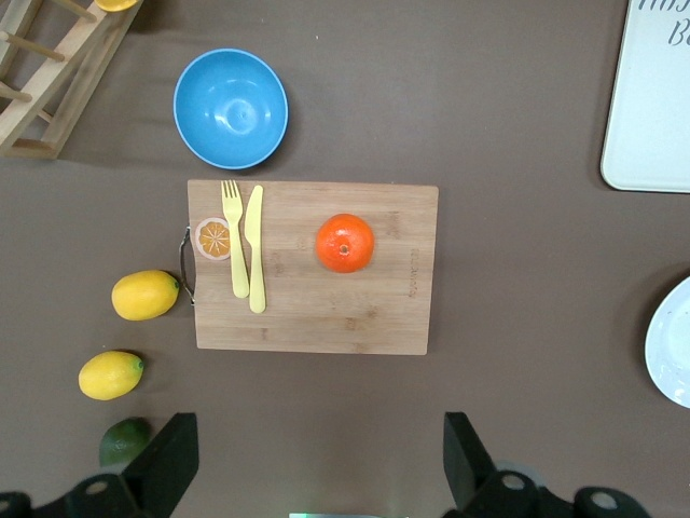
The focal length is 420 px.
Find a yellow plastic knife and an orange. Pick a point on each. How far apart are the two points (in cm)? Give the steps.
Yellow plastic knife: pixel (252, 220), depth ≈ 55.3 cm
Orange: pixel (346, 236), depth ≈ 50.4 cm
Difference in the image plane ≈ 12.7 cm
Depth difference = 55.3 - 50.4 = 4.9 cm
Total distance = √(difference in the image plane² + depth difference²) = √(12.7² + 4.9²) = 13.6 cm
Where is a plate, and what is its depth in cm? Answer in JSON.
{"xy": [666, 348], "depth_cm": 59.4}
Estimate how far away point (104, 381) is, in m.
0.55
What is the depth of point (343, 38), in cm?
52.3
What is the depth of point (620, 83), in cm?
53.0
